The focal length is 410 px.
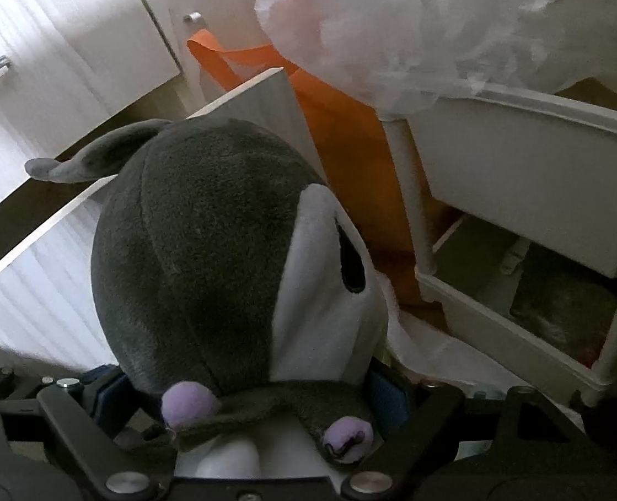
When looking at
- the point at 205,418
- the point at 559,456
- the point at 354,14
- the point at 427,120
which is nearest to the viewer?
the point at 559,456

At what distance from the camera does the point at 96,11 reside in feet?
0.99

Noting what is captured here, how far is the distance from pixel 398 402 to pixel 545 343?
26.8 cm

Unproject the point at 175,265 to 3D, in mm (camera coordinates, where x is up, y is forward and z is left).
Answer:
(-4, 93, 32)

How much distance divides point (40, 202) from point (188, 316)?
1.118ft

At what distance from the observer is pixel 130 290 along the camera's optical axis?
3.64 inches

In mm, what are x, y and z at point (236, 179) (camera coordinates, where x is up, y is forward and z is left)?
(17, 98, 17)

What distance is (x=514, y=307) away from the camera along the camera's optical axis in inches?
14.66

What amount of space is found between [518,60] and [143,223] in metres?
0.19

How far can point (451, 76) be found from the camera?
0.609ft

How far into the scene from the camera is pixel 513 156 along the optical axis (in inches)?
8.43

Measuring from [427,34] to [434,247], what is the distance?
0.822ft

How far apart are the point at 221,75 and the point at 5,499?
1.299 feet

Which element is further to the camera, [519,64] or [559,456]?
[519,64]

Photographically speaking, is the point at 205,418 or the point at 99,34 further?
the point at 99,34

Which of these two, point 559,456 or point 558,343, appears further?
point 558,343

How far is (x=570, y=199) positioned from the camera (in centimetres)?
20.0

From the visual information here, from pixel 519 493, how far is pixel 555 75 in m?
0.20

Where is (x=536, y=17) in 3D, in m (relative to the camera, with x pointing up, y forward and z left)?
(0.114, 0.153, -0.117)

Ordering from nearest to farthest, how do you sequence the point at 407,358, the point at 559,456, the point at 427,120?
the point at 559,456
the point at 427,120
the point at 407,358

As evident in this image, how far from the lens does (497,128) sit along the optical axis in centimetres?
20.7

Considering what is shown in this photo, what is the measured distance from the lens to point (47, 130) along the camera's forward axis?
313mm

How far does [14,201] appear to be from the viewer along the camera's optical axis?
31.2cm
